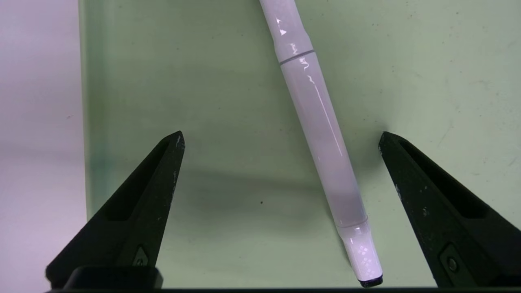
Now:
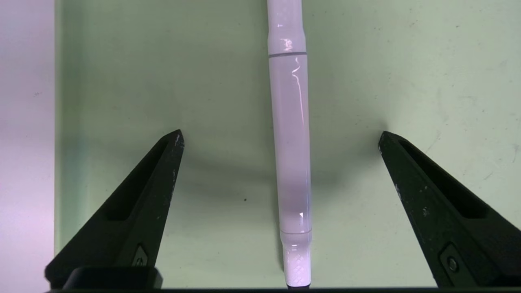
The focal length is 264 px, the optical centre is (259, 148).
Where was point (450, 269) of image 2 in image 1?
on the gripper
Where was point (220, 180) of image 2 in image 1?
[228, 184]
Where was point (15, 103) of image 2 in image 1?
[54, 131]
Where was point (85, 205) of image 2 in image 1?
hidden
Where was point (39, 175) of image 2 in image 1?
[73, 192]
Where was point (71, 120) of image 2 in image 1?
[98, 141]
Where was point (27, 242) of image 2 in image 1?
hidden
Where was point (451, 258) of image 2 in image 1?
on the gripper
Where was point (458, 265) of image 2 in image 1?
on the gripper
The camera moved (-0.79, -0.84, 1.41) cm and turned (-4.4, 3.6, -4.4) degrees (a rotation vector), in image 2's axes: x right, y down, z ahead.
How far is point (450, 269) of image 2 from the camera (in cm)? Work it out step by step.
Match in image 1: it moves with the camera, so can't triangulate
Depth ≈ 7.7 cm
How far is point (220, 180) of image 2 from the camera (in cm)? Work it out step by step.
Match in image 1: (228, 184)
Lens distortion: small
With the camera's turn undone = (228, 184) rotated by (4.4, -3.6, 4.4) degrees = (209, 161)
Parallax in y = 161 − 180 = -19 px
Pixels from centre = 161 − 148 = 13 px
Depth = (focal length × move down − pixels from centre × move ahead) / parallax = (264 × (-0.84) − 13 × 1.41) / (-19) = (-221.76 − 18.33) / (-19) = -240.09 / (-19) = 12.6 cm
